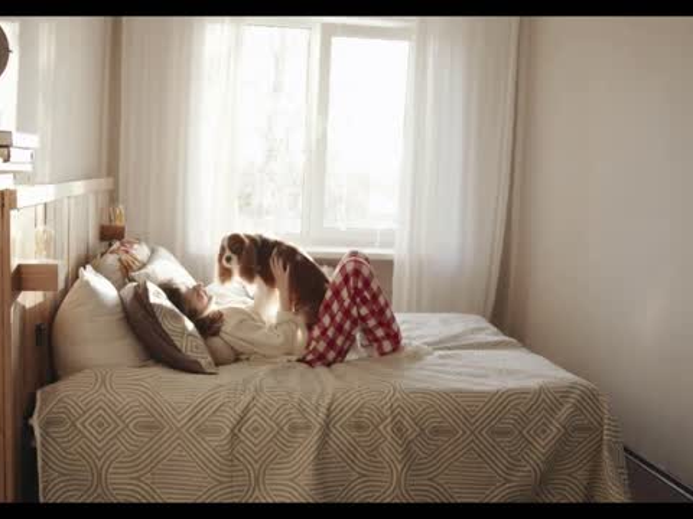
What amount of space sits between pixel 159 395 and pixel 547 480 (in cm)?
115

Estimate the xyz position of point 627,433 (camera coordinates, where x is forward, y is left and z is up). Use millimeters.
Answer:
(3320, -1126, -699)

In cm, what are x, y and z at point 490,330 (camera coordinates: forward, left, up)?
(313, -55, -27)

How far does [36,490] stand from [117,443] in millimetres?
313

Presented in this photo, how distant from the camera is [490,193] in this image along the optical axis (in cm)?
424

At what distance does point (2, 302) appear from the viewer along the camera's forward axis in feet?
6.29

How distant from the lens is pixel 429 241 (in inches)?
167

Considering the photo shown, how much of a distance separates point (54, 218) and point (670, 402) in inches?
88.8

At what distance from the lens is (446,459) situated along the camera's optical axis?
7.59ft

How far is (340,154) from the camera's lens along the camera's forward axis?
4239 millimetres

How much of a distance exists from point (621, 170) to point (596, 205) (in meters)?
0.23

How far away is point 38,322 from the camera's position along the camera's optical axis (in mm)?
2224

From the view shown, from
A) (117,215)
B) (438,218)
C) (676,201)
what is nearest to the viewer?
(676,201)

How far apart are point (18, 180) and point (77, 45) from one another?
0.99 metres

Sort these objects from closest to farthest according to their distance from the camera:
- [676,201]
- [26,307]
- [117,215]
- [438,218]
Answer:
[26,307], [676,201], [117,215], [438,218]

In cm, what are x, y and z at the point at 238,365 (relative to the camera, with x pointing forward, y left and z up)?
(248, 33, -33)

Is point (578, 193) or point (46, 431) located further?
point (578, 193)

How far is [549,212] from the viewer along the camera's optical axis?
407 centimetres

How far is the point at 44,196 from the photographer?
2278mm

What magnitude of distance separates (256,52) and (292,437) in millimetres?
2395

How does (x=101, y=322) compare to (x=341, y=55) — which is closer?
(x=101, y=322)

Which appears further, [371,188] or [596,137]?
[371,188]

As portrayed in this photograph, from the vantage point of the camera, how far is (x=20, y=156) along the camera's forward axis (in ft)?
6.05
